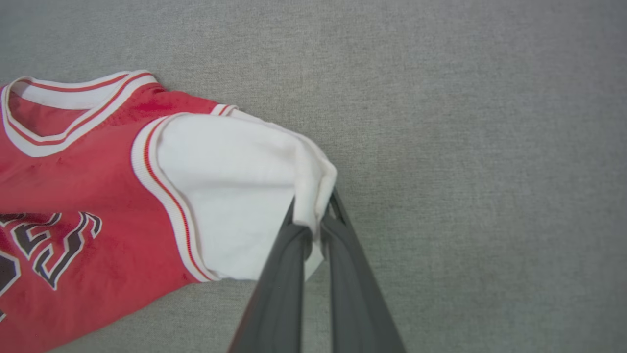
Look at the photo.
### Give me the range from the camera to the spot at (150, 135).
Around 125 millimetres.

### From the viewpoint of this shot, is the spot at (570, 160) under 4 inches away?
no

